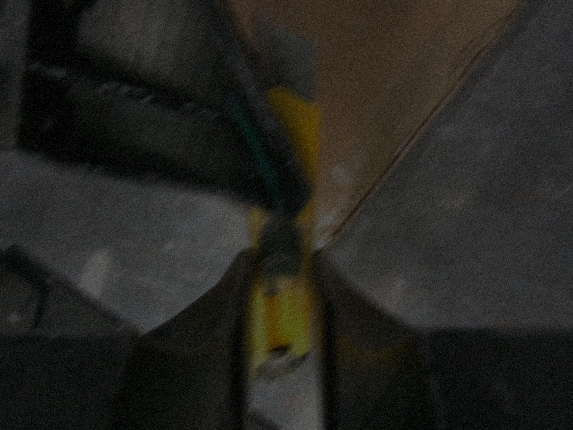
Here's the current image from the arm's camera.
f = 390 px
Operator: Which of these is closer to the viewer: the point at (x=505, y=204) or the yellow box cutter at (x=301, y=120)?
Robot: the yellow box cutter at (x=301, y=120)
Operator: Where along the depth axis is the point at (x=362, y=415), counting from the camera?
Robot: 66mm
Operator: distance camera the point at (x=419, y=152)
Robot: 223mm
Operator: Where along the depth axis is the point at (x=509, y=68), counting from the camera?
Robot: 201mm
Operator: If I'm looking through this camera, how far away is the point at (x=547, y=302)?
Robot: 220mm
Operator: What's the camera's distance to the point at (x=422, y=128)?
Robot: 188mm
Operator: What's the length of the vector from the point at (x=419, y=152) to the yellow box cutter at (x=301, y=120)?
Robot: 129mm
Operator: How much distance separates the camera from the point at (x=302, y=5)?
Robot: 193mm
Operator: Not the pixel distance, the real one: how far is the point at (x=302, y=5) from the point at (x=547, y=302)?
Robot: 213mm
